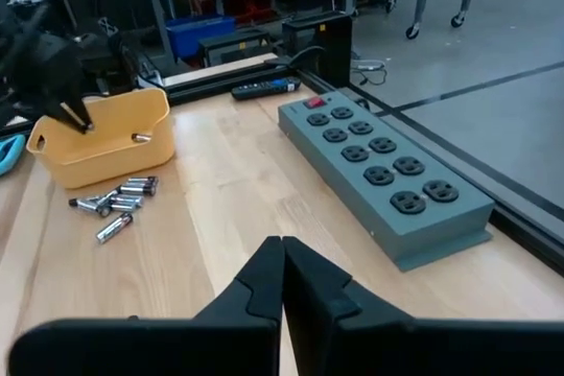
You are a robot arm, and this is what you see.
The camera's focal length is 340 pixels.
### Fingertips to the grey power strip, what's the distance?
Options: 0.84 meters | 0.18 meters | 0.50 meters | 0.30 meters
0.30 meters

